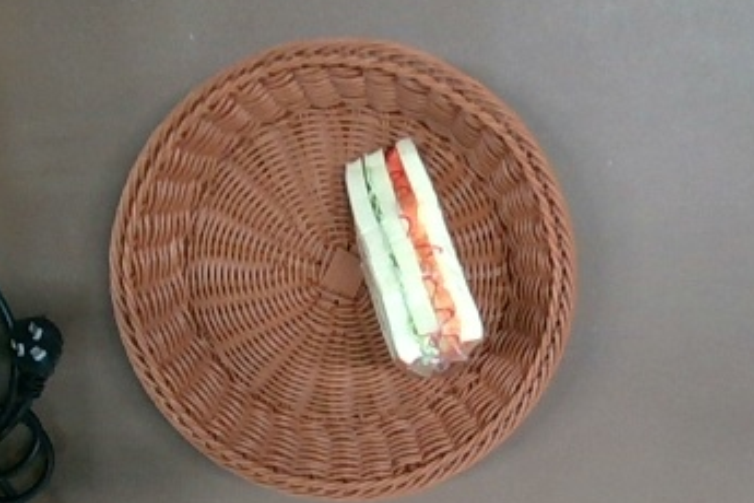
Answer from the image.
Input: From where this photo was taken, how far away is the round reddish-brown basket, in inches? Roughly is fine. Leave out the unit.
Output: 23
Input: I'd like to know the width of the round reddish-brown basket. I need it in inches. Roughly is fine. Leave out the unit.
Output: 11
